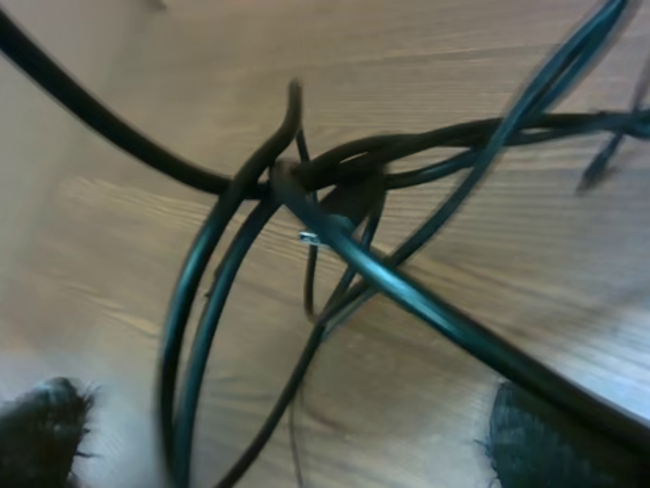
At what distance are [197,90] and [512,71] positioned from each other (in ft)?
1.510

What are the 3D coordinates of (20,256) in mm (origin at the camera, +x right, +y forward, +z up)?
(-574, 784, -24)

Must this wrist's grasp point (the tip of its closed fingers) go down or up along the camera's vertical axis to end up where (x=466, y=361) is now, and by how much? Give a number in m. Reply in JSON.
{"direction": "down", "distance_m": 0.052}

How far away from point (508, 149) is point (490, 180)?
3.1cm

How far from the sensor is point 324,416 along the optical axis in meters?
0.371

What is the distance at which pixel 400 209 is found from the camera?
0.408 metres

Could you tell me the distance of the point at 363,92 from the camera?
48.4 centimetres

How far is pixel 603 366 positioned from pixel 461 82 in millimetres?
272

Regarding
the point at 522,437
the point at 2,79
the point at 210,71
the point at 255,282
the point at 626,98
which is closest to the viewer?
the point at 522,437

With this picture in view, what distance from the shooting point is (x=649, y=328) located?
0.942 feet

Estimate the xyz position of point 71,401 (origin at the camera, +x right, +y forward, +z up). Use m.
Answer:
(-0.052, 0.086, -0.032)

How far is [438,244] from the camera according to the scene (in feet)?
1.238

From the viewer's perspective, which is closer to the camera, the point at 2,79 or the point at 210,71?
the point at 210,71

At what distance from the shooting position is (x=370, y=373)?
36.6cm

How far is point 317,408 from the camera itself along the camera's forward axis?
0.377 metres

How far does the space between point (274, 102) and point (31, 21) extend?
525 millimetres

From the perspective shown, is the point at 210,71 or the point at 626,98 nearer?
the point at 626,98

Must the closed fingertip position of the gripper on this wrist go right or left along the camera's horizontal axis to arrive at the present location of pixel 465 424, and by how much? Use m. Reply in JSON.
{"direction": "right", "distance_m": 0.106}

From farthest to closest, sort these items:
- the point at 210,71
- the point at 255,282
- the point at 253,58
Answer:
1. the point at 210,71
2. the point at 253,58
3. the point at 255,282

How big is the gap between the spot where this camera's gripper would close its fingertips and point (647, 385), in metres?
0.276

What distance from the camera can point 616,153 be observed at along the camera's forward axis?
1.095ft

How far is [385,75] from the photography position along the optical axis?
1.568 ft

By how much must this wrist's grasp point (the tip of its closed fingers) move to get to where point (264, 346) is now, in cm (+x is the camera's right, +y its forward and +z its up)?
(-5.2, 33.3, -6.6)

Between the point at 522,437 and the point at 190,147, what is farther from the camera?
the point at 190,147

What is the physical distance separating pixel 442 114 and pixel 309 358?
259 millimetres

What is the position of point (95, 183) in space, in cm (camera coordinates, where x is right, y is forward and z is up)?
(-39.9, 73.3, 10.5)

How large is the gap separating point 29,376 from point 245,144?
47.7cm
